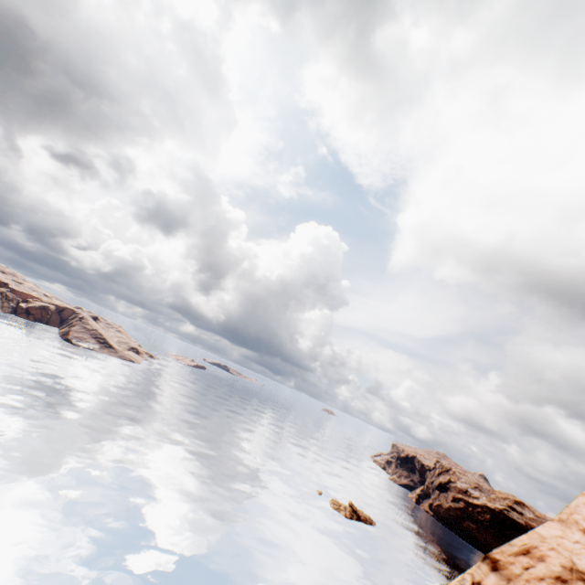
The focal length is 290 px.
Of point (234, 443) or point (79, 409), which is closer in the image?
point (79, 409)

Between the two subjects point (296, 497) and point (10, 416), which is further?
point (296, 497)

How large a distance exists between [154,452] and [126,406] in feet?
73.5

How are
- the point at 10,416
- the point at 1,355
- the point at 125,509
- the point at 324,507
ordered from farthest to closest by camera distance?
1. the point at 1,355
2. the point at 324,507
3. the point at 10,416
4. the point at 125,509

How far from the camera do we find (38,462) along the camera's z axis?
120 feet

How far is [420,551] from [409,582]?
16826 millimetres

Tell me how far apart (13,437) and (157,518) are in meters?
23.0

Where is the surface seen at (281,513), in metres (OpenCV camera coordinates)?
(-1.97, 38.02, 50.38)

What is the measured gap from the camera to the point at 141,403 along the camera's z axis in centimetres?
7631

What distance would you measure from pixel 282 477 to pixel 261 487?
11616 mm

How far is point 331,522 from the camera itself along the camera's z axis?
55.2 metres

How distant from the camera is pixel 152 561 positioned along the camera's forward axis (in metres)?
29.3

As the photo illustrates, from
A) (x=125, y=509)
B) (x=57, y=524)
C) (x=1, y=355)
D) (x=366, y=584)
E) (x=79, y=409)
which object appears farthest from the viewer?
(x=1, y=355)

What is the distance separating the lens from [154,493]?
40.6m

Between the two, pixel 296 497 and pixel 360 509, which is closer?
pixel 296 497

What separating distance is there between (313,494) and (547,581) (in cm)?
4225

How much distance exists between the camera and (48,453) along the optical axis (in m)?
39.3

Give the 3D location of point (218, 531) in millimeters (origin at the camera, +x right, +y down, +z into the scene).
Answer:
(-9654, 31360, 38375)

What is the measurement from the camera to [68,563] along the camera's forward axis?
25359mm

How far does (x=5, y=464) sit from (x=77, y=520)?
1202cm

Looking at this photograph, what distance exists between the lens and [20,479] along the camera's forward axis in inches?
1282

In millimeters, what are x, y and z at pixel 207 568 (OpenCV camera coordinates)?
(-9119, 29723, 31547)

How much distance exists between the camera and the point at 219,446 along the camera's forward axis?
6962cm
